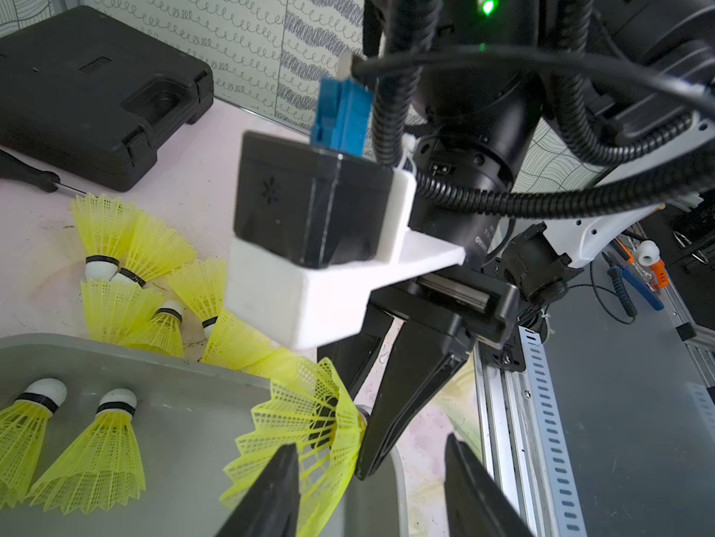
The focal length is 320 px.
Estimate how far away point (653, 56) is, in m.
0.140
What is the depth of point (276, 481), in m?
0.078
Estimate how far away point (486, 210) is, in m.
0.139
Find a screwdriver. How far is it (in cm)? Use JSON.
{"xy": [7, 170], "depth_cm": 34.0}
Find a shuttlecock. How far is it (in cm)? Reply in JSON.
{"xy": [113, 462], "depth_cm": 22.7}
